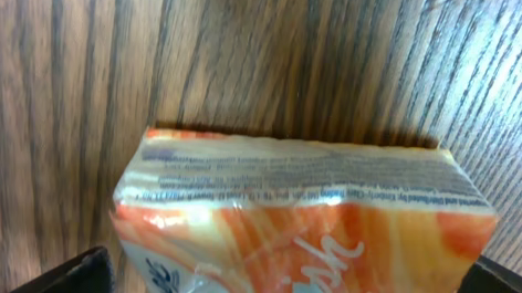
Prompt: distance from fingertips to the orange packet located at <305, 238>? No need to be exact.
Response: The fingertips are 3 cm from the orange packet located at <305, 238>.

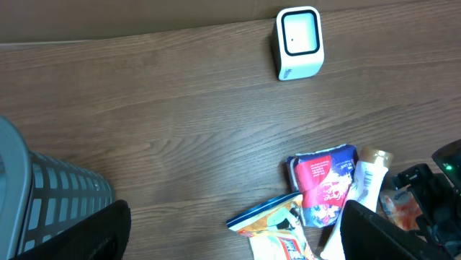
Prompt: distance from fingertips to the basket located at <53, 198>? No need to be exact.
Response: The fingertips are 24 cm from the basket located at <53, 198>.

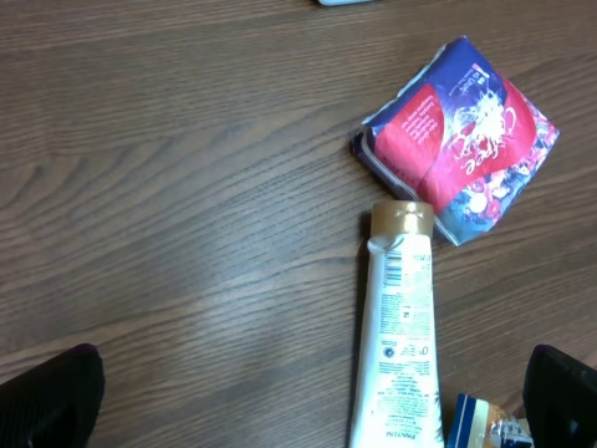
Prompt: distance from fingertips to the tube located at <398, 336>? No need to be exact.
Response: The fingertips are 22 cm from the tube located at <398, 336>.

